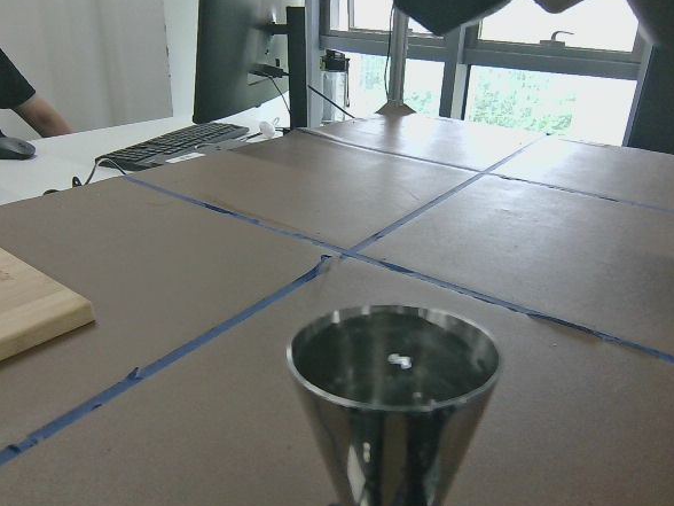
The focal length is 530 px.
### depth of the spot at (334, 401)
0.107 metres.

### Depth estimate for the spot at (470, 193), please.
0.768 metres.

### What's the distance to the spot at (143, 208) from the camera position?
0.665 metres.

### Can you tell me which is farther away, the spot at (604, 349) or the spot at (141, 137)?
The spot at (141, 137).

